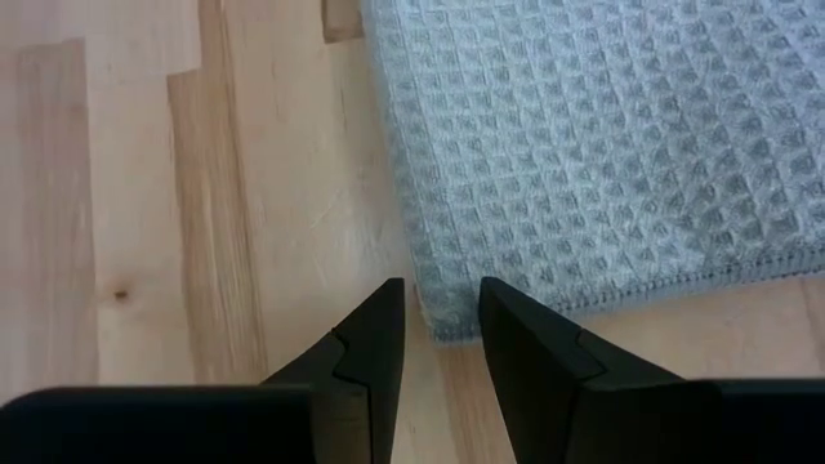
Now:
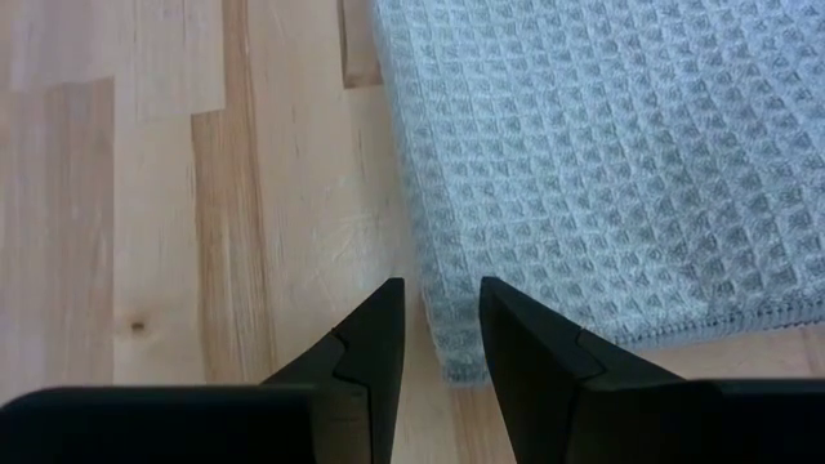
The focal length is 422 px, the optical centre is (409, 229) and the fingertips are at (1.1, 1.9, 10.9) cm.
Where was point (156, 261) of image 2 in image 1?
[137, 227]
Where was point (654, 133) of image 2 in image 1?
[650, 80]
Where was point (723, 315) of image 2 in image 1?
[720, 266]
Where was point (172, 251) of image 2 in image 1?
[152, 217]
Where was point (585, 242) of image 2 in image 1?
[577, 197]
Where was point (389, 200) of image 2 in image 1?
[374, 157]
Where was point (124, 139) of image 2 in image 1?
[98, 103]
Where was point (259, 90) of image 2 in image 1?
[236, 47]
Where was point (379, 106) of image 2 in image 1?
[361, 61]
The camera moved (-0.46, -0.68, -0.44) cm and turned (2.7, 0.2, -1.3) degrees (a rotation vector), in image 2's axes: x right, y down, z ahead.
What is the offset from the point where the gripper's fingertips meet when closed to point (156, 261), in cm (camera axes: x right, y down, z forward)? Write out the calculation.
Same point in image 1: (137, 227)
Lens distortion: small
Corrected for the turn = (137, 227) rotated by (-2.7, -0.2, 1.3) degrees = (135, 241)
Shift in x = 135 − 156 = -21 px
Pixels from centre = 135 − 409 = -274 px
Depth = (focal length × move right − pixels from centre × move ahead) / shift = (422 × (-0.46) − (-274) × (-0.44)) / (-21) = (-194.12 − 120.56) / (-21) = -314.68 / (-21) = 15.0 cm
Right of the camera = (x − centre x) × depth / focal length = (156 − 409) × 15.0 / 422 = -9.0 cm
Down from the camera = (y − centre y) × depth / focal length = (261 − 229) × 15.0 / 422 = 1.1 cm
Offset = (right, down, depth) − fingertips = (-9.0, 1.1, 15.0) − (1.1, 1.9, 10.9) = (-10.1, -0.8, 4.1) cm
Between the fingers? no
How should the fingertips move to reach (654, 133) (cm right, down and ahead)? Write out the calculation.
Same point in image 1: (650, 80)
Lens distortion: small
Corrected for the turn = (650, 80) rotated by (-2.7, -0.2, 1.3) degrees = (647, 108)
Shift in y = 108 − 133 = -25 px
Pixels from centre = 108 − 229 = -121 px
Depth = (focal length × move down − pixels from centre × move ahead) / shift = (422 × (-0.68) − (-121) × (-0.44)) / (-25) = (-286.96 − 53.24) / (-25) = -340.2 / (-25) = 13.6 cm
Right of the camera = (x − centre x) × depth / focal length = (654 − 409) × 13.6 / 422 = 7.9 cm
Down from the camera = (y − centre y) × depth / focal length = (133 − 229) × 13.6 / 422 = -3.1 cm
Offset = (right, down, depth) − fingertips = (7.9, -3.1, 13.6) − (1.1, 1.9, 10.9) = (6.8, -5.0, 2.7) cm
Between the fingers? no
